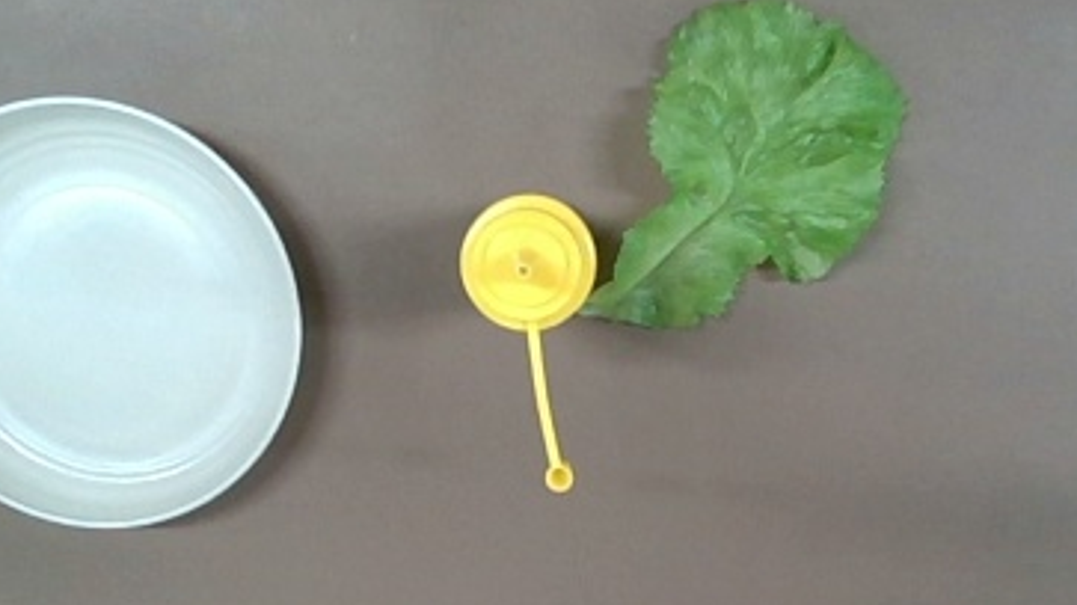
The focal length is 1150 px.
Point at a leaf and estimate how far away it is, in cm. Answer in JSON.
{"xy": [778, 114], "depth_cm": 51.4}
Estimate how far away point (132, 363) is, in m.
0.548
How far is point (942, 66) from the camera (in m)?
0.518
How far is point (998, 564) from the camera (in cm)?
57.1
